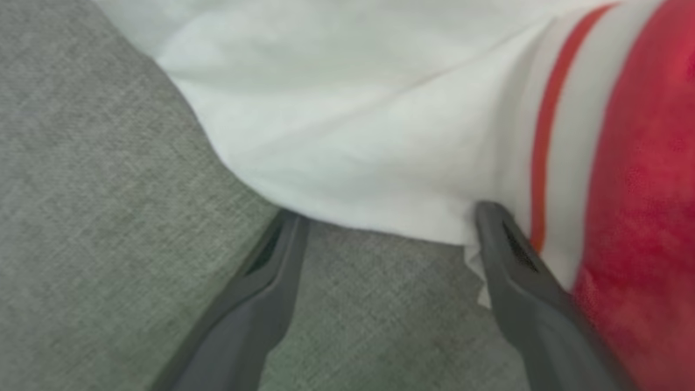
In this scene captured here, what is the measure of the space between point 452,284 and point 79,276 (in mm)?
74

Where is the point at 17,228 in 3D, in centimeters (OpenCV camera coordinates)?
(-6.5, 0.6, 8.6)

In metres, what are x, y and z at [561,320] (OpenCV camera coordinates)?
(0.036, 0.021, 0.070)

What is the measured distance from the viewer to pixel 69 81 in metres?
0.083

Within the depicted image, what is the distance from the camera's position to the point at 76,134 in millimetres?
83

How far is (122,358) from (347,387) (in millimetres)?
45

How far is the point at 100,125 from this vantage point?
0.083m

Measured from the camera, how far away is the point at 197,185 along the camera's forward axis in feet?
0.273

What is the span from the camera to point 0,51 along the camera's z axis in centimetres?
8.3

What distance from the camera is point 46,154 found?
84 millimetres

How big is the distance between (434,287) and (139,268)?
58 millimetres

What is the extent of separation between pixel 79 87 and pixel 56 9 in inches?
0.62

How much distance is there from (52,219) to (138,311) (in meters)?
0.025

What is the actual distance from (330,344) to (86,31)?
0.076 metres

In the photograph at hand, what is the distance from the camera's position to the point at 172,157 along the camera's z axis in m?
0.083

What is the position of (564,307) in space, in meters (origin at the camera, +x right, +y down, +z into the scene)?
(0.038, 0.020, 0.072)

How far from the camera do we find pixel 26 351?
0.290ft

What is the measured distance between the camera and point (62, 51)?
0.082 metres
